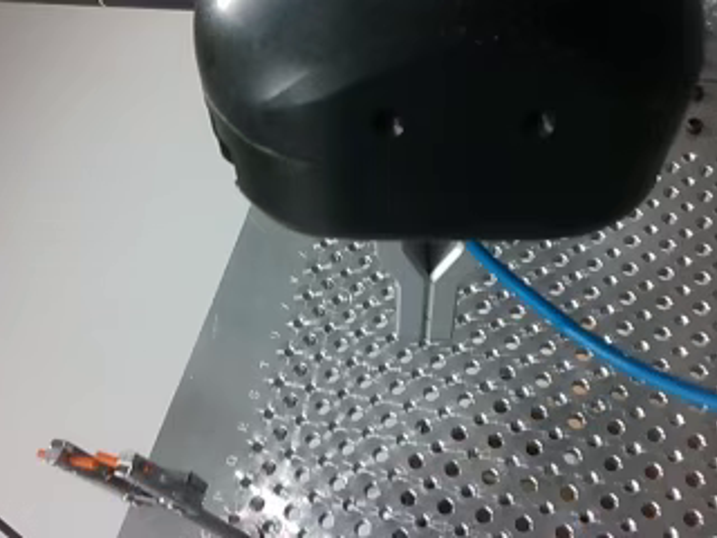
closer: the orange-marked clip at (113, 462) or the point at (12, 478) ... the orange-marked clip at (113, 462)
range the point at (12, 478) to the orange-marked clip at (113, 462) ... 22.8 cm
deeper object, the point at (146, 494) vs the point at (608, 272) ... the point at (608, 272)
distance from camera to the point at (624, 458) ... 34.9 cm
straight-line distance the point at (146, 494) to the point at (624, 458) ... 23.7 cm
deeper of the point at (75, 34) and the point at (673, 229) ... the point at (75, 34)
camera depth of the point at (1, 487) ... 40.4 cm
